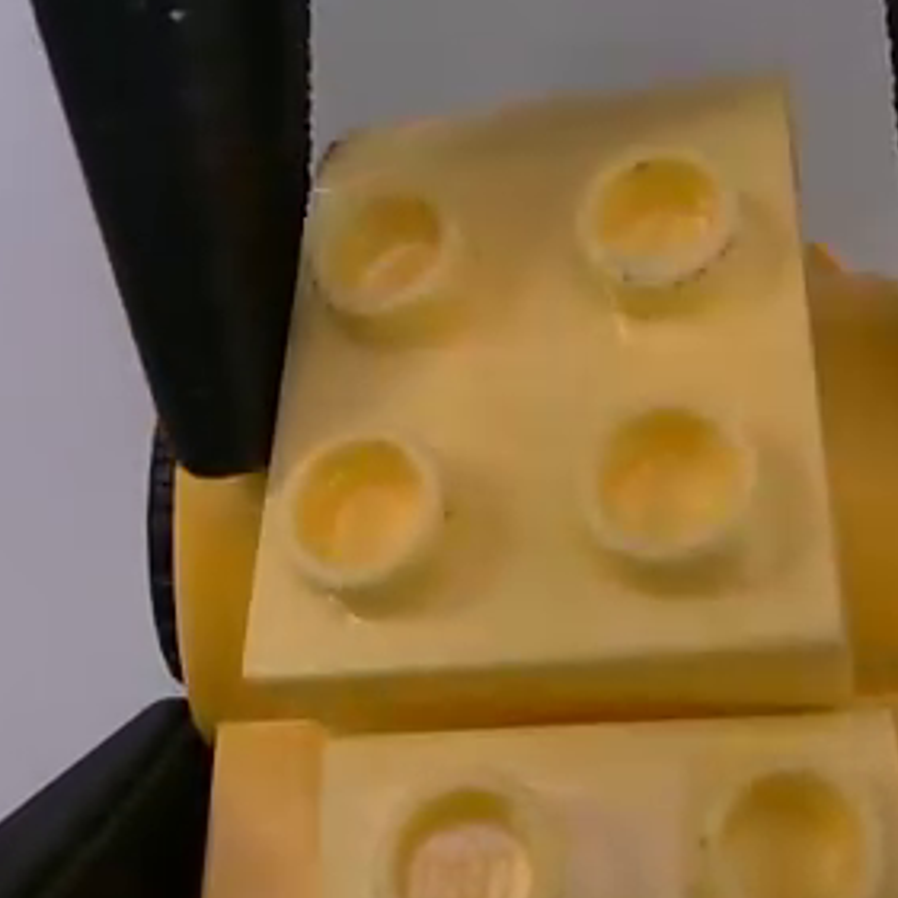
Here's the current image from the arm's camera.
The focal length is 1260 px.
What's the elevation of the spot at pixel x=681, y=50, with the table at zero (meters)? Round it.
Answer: ~0.00 meters
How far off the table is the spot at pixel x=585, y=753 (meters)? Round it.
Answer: ~0.04 meters
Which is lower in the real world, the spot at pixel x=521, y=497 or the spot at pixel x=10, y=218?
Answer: the spot at pixel x=10, y=218
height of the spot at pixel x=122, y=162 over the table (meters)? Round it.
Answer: ~0.06 meters
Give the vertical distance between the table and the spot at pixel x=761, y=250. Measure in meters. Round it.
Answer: ~0.05 meters
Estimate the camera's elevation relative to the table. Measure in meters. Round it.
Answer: ~0.11 meters
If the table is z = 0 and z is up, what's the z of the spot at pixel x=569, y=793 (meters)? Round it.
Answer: ~0.04 meters
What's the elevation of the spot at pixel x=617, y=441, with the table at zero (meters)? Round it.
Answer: ~0.05 meters
